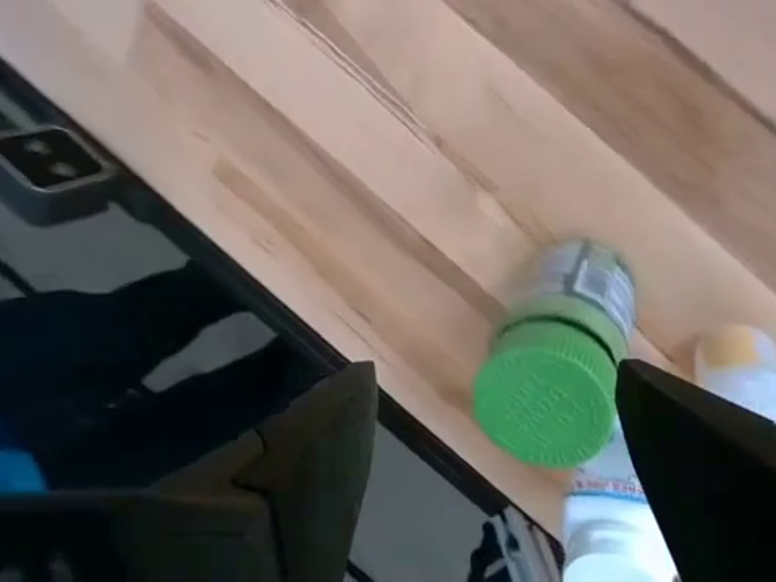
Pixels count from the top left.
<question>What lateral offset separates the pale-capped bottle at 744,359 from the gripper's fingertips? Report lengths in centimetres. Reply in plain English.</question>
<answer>Best guess: 10.5 cm right.</answer>
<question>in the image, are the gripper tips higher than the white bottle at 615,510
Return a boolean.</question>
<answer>True.</answer>
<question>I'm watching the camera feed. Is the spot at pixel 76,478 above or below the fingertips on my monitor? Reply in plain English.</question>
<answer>The spot at pixel 76,478 appears below the fingertips in the picture.</answer>
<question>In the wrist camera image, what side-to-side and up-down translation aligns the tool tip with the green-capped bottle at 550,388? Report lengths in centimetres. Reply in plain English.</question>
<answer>The offset is 1.8 cm right and 2.9 cm down.</answer>
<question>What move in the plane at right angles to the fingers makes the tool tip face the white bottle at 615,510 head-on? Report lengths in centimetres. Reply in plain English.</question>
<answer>Jog 5.2 cm right and 9.8 cm down.</answer>
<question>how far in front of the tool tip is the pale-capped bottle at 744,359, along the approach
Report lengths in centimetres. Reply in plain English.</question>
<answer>Approx. 9.1 cm.</answer>
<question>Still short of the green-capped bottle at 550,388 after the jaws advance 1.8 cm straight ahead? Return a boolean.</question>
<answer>true</answer>
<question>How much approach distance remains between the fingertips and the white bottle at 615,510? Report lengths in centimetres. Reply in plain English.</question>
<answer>6.7 cm more.</answer>
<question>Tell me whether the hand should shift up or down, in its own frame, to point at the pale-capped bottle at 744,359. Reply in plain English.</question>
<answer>In the end effector's frame, pointing straight at the pale-capped bottle at 744,359 requires the gripper to move down.</answer>
